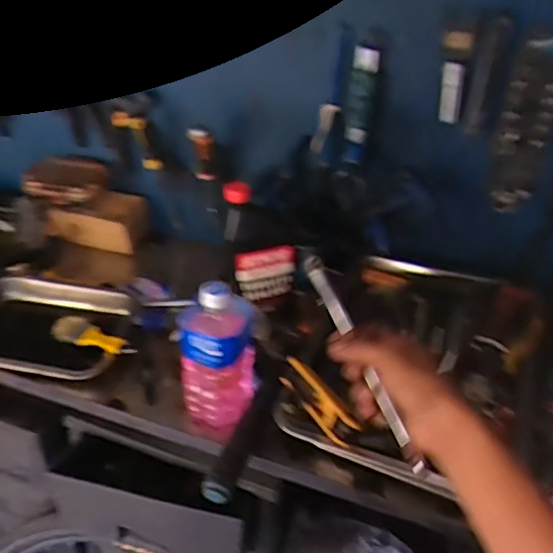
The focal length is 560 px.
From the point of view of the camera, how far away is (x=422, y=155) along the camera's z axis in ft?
2.723

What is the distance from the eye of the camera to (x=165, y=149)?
3.363 ft

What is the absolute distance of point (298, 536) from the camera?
117.6cm

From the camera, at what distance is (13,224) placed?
1040 mm

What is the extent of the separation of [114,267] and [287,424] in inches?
20.89

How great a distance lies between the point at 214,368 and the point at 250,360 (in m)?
0.104

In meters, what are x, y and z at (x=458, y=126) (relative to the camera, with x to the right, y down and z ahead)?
(0.259, -0.213, 0.797)

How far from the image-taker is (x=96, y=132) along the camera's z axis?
1032 millimetres

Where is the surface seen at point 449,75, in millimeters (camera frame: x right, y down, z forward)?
(237, -275, 768)

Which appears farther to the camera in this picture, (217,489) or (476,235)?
(476,235)

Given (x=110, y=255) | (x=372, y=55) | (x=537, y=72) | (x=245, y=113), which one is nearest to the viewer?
(x=537, y=72)

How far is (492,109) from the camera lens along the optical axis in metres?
0.767

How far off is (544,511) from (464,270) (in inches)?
19.67

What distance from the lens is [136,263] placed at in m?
1.126

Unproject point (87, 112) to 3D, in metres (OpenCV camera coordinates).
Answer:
(-0.343, -0.298, 1.019)

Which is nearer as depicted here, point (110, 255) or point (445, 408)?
point (445, 408)

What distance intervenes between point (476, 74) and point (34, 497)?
3.330 ft

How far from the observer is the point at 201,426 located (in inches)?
29.82

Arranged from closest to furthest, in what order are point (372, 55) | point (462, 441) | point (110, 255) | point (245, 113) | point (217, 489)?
point (462, 441) → point (217, 489) → point (372, 55) → point (245, 113) → point (110, 255)

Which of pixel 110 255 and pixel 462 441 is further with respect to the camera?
pixel 110 255

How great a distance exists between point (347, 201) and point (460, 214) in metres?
0.172

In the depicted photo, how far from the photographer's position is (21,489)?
102.2cm

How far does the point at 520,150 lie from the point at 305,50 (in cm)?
34.7
